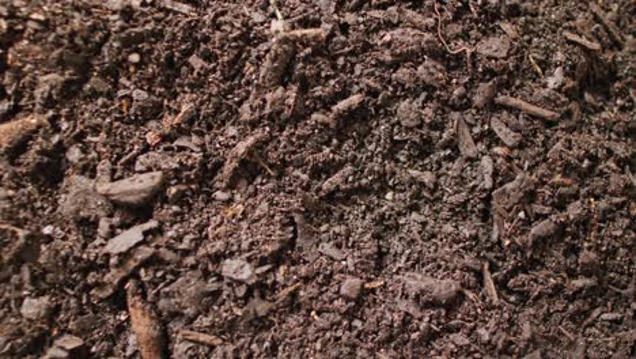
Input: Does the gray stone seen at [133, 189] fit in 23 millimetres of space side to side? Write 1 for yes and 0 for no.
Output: 1
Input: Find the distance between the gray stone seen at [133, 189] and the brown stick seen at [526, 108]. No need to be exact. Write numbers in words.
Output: one hundred thirty-seven millimetres
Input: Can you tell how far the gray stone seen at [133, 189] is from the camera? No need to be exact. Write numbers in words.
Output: three hundred five millimetres
